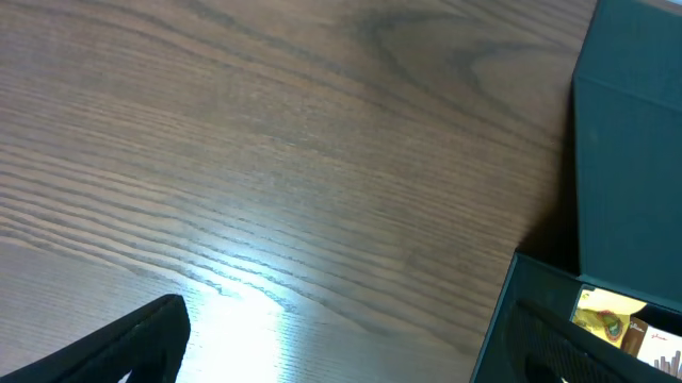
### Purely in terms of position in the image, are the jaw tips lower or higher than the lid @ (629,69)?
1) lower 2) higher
1

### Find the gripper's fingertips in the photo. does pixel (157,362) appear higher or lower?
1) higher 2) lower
2

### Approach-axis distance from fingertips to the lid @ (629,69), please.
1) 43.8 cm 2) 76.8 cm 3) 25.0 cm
3

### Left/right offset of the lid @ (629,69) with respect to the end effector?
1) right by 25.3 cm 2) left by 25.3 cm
1

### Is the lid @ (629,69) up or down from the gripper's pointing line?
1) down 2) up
2

